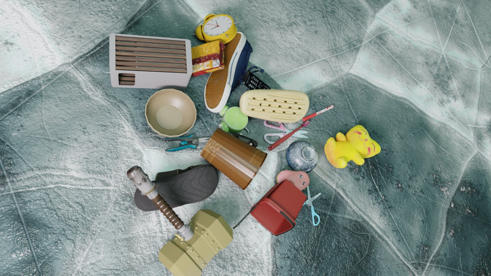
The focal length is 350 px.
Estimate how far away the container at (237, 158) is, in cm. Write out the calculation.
Edges: (207, 141), (257, 172)
Actual span across the view ≈ 17.7 cm
Span in the image = √((257 - 207)² + (172 - 141)²) = 59 px
Distance from the camera = focal length × actual span / span in the image = 350 × 17.7 / 59 = 105.0 cm
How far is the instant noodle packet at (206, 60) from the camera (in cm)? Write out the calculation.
Edges: (221, 42), (192, 76)
Actual span across the view ≈ 14.5 cm
Span in the image = √((221 - 192)² + (76 - 42)²) = 45 px
Distance from the camera = focal length × actual span / span in the image = 350 × 14.5 / 45 = 112.8 cm
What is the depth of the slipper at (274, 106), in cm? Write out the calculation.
Edges: (239, 103), (308, 108)
Actual span across the view ≈ 23.2 cm
Span in the image = √((308 - 239)² + (108 - 103)²) = 69 px
Distance from the camera = focal length × actual span / span in the image = 350 × 23.2 / 69 = 117.7 cm
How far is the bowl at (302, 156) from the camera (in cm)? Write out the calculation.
Edges: (285, 156), (318, 156)
Actual span across the view ≈ 10.9 cm
Span in the image = 318 - 285 = 33 px
Distance from the camera = focal length × actual span / span in the image = 350 × 10.9 / 33 = 115.6 cm
